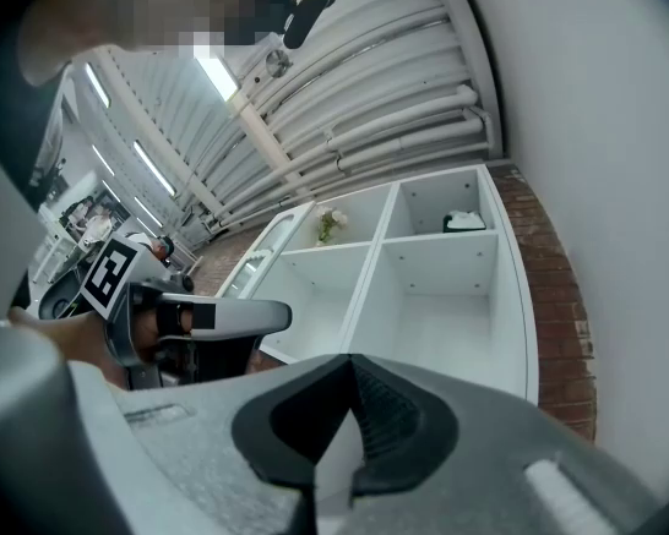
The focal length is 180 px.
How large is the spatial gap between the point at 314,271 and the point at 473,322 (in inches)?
21.81

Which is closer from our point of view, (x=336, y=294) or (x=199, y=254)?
(x=336, y=294)

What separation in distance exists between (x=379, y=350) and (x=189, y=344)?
38.5cm

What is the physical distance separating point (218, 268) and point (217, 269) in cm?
2.2

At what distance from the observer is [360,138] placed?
3.510ft

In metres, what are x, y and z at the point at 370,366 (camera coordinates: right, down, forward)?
(0.019, 0.055, 0.094)

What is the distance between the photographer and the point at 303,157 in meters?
1.379

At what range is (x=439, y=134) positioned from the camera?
82.5 centimetres

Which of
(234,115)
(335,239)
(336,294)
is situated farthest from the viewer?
(234,115)

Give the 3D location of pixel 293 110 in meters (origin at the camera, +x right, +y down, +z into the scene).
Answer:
(-0.419, -1.471, 1.401)

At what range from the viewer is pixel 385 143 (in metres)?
1.050

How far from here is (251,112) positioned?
1456mm

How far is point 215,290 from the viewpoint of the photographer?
179.2 centimetres

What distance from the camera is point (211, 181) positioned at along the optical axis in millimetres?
2822

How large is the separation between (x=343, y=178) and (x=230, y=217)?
208.6cm

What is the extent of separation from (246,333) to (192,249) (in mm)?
5735

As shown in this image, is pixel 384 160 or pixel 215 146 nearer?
pixel 384 160

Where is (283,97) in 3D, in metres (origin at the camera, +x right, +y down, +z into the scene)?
(-0.516, -1.587, 1.324)

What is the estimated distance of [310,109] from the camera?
1348mm

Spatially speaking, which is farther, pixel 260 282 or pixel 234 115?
pixel 234 115

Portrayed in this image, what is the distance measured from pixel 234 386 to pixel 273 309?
0.296 ft

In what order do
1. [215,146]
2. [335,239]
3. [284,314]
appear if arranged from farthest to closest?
[215,146] > [335,239] > [284,314]

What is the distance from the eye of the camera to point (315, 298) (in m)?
0.810
